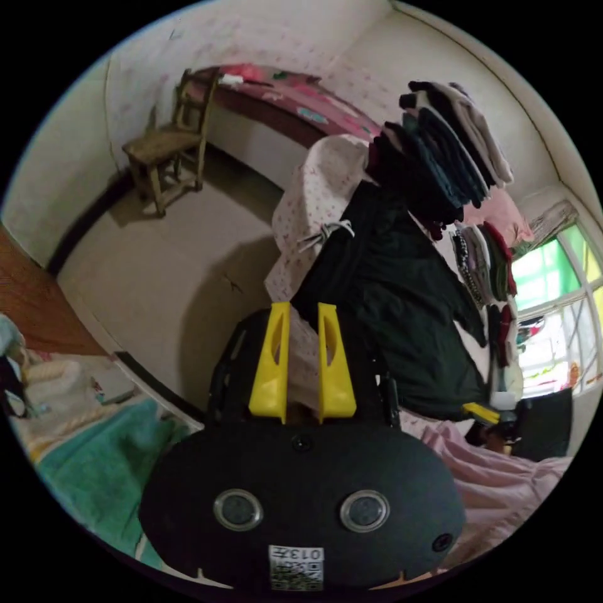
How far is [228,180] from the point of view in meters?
1.163

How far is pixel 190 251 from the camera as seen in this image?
96.6 centimetres

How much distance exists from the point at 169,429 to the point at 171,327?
0.666 m

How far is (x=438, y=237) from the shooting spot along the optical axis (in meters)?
0.549

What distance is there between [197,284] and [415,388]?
3.751 ft

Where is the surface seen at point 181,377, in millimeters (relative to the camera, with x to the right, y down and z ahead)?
(-704, 400, 809)

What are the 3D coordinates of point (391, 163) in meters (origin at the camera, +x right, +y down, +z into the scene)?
(0.257, -0.424, 0.382)

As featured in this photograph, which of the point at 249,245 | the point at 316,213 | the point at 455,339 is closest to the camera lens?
the point at 316,213

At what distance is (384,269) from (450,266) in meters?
0.555

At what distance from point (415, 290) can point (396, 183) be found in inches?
14.19

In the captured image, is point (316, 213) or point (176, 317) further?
point (176, 317)

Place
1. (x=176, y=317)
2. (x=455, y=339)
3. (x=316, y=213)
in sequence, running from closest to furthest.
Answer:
1. (x=316, y=213)
2. (x=455, y=339)
3. (x=176, y=317)

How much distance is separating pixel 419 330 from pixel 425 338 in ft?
0.106

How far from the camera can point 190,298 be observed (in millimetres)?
925

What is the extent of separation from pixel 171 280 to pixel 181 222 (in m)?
0.434

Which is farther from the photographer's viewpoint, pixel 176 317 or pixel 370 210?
pixel 176 317

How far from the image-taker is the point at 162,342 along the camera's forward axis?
2.634 ft

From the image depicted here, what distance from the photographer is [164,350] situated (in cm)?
80.1

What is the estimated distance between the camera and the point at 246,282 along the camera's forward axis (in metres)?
1.086

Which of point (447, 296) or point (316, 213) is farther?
point (447, 296)

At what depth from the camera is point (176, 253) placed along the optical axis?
3.023ft

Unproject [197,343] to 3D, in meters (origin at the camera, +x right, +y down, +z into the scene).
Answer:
(-0.621, 0.215, 0.896)

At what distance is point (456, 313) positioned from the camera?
48.5cm
